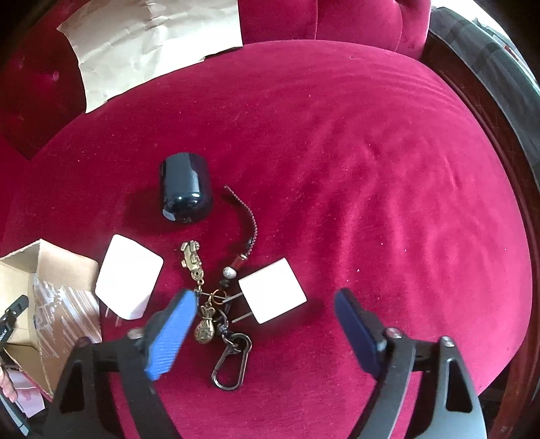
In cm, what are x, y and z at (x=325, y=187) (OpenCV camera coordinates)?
(4.2, -3.4, 14.5)

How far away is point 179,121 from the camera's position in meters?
0.174

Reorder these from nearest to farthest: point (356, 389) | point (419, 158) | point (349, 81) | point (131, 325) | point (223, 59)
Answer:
1. point (356, 389)
2. point (131, 325)
3. point (419, 158)
4. point (349, 81)
5. point (223, 59)

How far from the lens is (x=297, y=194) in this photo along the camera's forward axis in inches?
5.69

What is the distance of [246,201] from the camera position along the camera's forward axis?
0.476 feet

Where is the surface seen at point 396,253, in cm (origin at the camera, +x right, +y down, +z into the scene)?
(9.4, 1.4, 13.0)

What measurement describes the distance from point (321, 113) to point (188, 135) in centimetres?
12.5

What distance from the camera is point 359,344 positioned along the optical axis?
0.073 m

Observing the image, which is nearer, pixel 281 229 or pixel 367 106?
pixel 281 229

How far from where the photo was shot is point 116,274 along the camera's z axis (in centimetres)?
11.4

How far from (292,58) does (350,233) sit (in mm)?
237

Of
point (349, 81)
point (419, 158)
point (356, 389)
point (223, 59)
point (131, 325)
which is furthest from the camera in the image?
point (223, 59)

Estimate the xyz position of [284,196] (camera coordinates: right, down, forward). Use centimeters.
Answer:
(1.2, -2.7, 14.5)

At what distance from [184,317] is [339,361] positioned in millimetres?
101

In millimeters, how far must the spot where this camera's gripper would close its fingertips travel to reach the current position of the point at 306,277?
25

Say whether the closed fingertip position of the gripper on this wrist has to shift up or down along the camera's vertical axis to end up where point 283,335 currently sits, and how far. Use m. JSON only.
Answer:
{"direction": "down", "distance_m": 0.028}

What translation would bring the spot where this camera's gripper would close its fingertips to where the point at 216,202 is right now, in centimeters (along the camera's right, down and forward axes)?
(-3.8, -5.9, 1.7)

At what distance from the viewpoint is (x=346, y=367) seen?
11.0 centimetres

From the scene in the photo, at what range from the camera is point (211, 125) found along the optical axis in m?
0.168

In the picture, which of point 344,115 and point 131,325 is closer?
point 131,325

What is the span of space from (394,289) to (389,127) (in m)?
0.151

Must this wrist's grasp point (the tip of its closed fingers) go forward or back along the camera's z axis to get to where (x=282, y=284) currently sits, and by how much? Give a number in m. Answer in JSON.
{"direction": "back", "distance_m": 0.024}

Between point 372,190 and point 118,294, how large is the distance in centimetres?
20.0

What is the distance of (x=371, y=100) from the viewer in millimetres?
168

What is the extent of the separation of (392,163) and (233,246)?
0.486 feet

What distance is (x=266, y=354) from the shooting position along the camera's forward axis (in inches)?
4.60

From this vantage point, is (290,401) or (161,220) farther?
(161,220)
